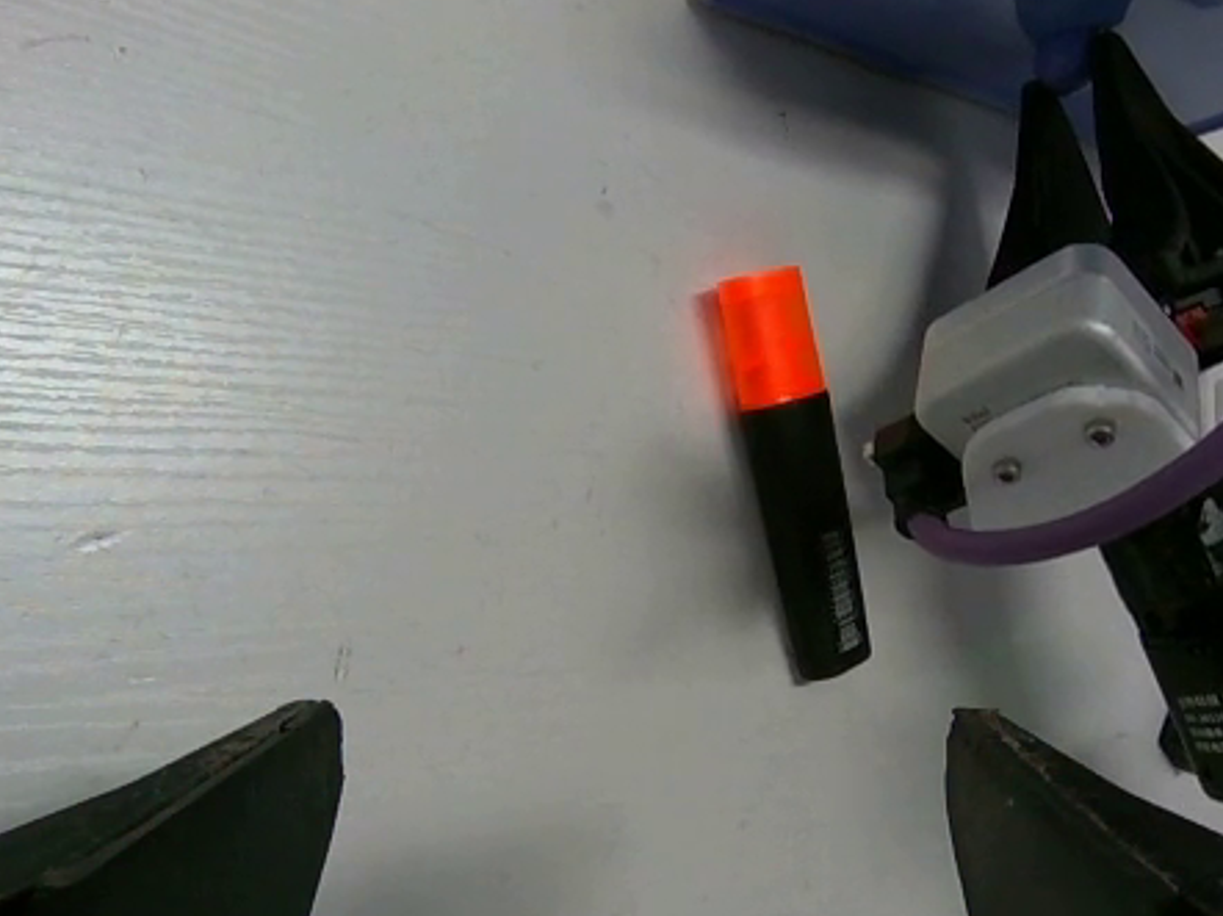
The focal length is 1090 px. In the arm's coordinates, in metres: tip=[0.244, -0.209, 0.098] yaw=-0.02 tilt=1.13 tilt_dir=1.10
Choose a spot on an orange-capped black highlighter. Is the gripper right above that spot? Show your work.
Orange-capped black highlighter: pixel (795, 480)
Spot straight below the gripper: (358, 714)
Error right in the image ≈ 0.108 m
Error up in the image ≈ 0.057 m
Image right, in the arm's axes = (cos(yaw), sin(yaw)) = (cos(-0.02), sin(-0.02)) = (1.000, -0.020)
Image up, in the arm's axes = (-sin(yaw), cos(yaw)) = (0.020, 1.000)
Move = error right × image right + error up × image up = 0.108 × (1.000, -0.020) + 0.057 × (0.020, 1.000) = (0.109, 0.055) m
Goal = tip + move = (0.244, -0.209) + (0.109, 0.055) = (0.353, -0.154) m
Length of the move = √(0.109² + 0.055²) = 0.122 m
Lined up (within 0.02 m)? 0.122 ≥ 0.02, so no
